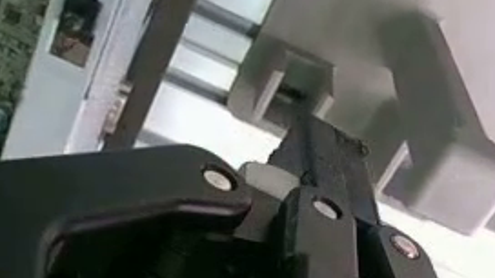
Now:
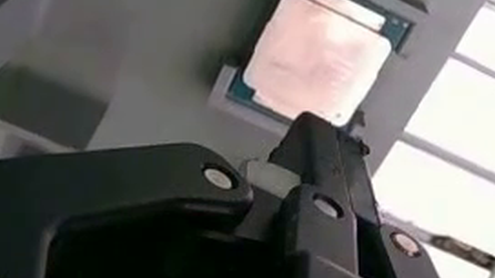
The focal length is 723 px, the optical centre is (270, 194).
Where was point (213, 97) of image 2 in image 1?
out of view
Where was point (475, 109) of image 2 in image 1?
out of view
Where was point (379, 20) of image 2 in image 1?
out of view
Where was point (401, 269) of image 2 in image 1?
on the gripper
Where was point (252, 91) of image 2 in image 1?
out of view
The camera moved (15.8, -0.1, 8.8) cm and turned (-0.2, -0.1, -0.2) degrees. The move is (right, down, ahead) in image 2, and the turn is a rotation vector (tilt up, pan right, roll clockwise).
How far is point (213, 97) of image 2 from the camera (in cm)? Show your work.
Same point in image 1: out of view, so can't triangulate
Depth by eye ≈ 26.6 cm
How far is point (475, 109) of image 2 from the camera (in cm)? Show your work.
Same point in image 1: out of view, so can't triangulate
Depth by eye ≈ 28.4 cm
